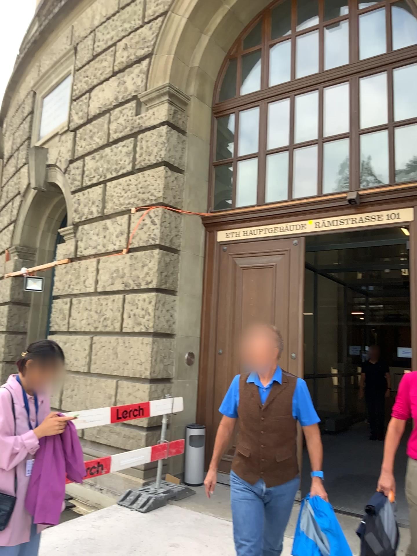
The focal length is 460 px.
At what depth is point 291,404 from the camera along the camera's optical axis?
2.68 metres

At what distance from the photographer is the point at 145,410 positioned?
4.51 meters

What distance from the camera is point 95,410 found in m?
4.17

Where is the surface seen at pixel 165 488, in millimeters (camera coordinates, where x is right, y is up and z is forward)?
(-461, -2207, 4809)

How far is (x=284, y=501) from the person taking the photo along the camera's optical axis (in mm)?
2678

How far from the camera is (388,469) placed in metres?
2.76

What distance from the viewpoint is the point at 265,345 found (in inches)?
106

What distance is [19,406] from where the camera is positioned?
226 cm

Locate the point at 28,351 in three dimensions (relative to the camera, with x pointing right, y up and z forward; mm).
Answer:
(-912, -380, 2328)

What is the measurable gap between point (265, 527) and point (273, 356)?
3.12ft

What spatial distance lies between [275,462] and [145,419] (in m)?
2.14

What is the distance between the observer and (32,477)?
2.18m

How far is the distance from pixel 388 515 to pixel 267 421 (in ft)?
2.97

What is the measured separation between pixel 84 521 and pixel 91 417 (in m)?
0.92

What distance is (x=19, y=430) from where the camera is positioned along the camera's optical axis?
223cm

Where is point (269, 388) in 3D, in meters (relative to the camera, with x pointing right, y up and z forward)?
(0.35, -0.65, 2.69)
